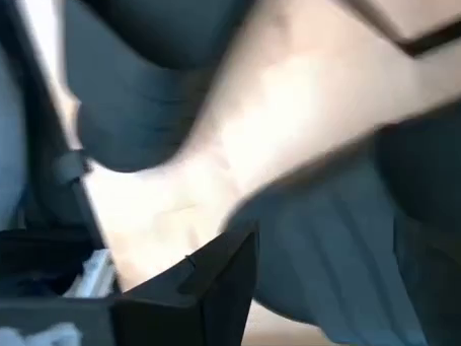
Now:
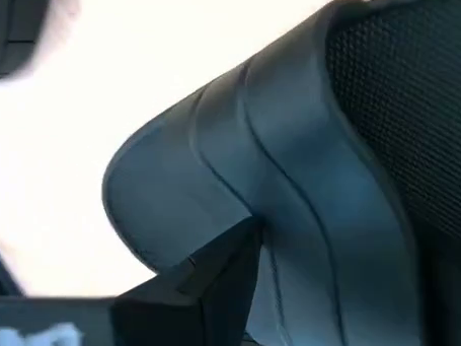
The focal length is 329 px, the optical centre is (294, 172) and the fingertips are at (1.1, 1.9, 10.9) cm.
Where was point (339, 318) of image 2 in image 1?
[390, 309]
